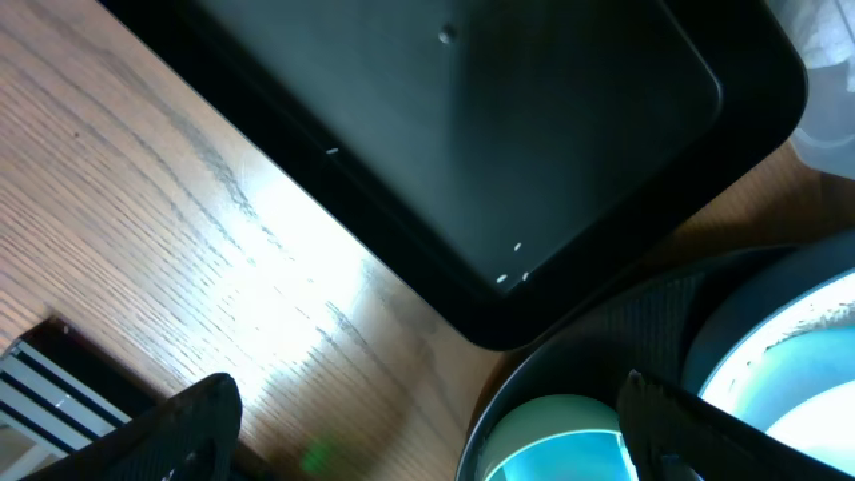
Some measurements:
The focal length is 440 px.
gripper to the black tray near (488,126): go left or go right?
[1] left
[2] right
2
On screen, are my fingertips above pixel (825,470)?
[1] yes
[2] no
1
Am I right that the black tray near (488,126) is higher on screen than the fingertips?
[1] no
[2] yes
2
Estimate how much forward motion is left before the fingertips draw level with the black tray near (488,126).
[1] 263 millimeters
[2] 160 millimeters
2
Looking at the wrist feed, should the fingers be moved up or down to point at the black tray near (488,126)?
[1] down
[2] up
2
